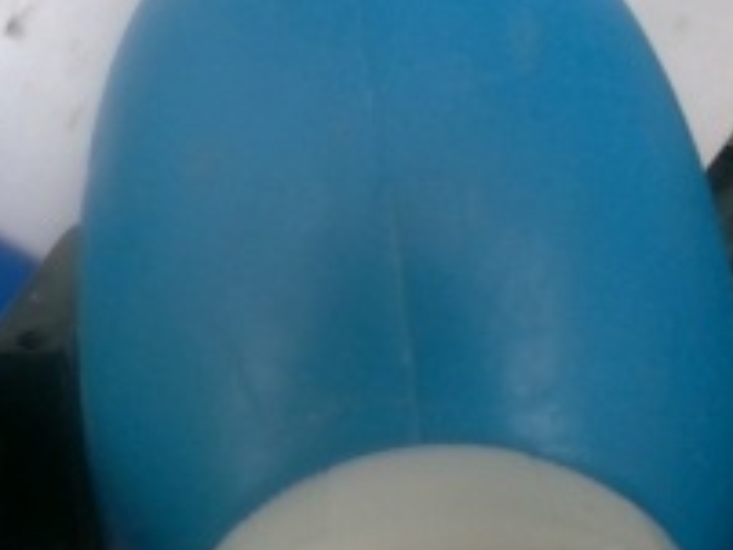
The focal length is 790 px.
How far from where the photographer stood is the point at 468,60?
0.075 meters

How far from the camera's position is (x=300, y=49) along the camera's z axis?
0.244 feet

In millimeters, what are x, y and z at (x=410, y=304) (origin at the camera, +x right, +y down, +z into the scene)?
(3, 2, 67)

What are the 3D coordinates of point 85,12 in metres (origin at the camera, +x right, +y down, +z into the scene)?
(-0.108, -0.101, 0.292)

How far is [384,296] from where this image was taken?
68 mm

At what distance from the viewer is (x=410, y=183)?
7.0 centimetres

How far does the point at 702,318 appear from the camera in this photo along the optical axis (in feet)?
0.245

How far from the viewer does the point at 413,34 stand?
75mm

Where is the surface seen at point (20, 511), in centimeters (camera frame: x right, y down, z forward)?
(-3.6, 2.5, 8.0)

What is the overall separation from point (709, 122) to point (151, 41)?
0.271 m

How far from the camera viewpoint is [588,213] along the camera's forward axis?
7.2cm

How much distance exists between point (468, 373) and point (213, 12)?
43mm

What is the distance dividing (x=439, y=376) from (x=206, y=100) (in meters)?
0.034

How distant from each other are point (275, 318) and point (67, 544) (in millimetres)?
37

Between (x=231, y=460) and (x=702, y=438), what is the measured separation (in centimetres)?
4.1

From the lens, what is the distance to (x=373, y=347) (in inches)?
2.62

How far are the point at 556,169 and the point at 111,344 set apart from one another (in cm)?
4.4

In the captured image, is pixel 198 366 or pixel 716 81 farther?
pixel 716 81

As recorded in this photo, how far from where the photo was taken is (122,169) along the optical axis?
0.247 ft

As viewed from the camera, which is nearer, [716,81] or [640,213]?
[640,213]

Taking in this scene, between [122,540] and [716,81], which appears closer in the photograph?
[122,540]
